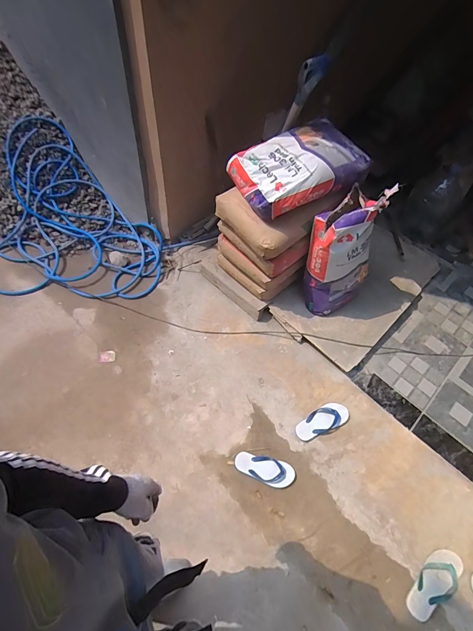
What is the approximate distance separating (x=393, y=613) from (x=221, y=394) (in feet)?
3.43

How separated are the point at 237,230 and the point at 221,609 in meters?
1.49

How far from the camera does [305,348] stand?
1712 mm

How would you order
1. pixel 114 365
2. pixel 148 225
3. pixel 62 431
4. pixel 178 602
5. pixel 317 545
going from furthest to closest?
pixel 148 225 > pixel 114 365 > pixel 62 431 > pixel 317 545 > pixel 178 602

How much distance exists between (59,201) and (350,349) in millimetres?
2152

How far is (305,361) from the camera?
1690 millimetres

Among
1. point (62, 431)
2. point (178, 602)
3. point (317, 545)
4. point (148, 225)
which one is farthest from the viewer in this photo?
point (148, 225)

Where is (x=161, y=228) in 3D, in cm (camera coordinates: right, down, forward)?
(-49.7, -57.6, 215.6)

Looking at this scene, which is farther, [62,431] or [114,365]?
[114,365]

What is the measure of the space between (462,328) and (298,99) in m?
1.52

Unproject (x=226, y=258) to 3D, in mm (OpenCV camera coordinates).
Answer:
(-57, -311, 1797)

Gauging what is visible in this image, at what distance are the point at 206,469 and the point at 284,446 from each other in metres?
0.36

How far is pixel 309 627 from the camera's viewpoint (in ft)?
3.79

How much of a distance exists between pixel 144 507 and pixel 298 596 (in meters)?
0.98

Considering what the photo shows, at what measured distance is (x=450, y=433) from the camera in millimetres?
1515

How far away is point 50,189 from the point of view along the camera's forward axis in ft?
7.34

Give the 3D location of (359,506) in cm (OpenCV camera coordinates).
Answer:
(51.6, 80.2, 137.6)

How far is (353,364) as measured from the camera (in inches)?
64.29

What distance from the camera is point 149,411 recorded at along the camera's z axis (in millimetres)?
1568

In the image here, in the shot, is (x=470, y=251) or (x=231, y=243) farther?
(x=470, y=251)

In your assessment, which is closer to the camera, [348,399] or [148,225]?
[348,399]

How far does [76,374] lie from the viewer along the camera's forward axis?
1.65 meters

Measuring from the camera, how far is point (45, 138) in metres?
2.31
